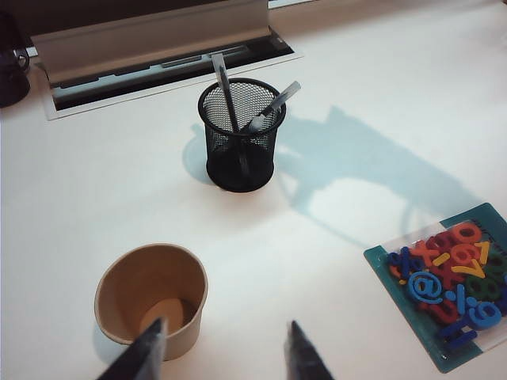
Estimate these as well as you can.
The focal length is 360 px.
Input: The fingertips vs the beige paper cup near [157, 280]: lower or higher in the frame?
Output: Lower
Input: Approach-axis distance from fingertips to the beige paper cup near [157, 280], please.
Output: Roughly 0.165 m
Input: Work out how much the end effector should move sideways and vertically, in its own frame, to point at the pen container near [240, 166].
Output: 0.015 m left, 0.088 m down
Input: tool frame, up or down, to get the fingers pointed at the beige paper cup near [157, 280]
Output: Down
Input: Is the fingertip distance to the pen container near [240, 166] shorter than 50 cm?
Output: Yes
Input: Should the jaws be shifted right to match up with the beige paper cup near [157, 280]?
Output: No
